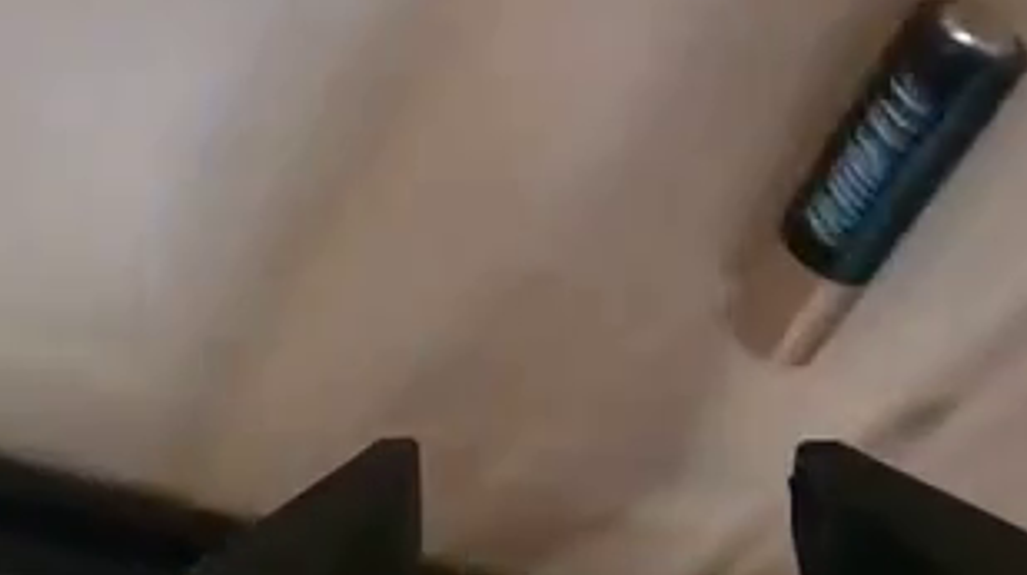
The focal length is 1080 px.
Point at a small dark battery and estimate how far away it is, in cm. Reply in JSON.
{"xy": [952, 68], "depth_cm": 11.5}
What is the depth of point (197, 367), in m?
0.16
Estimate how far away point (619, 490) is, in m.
0.19
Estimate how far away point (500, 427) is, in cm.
17.1
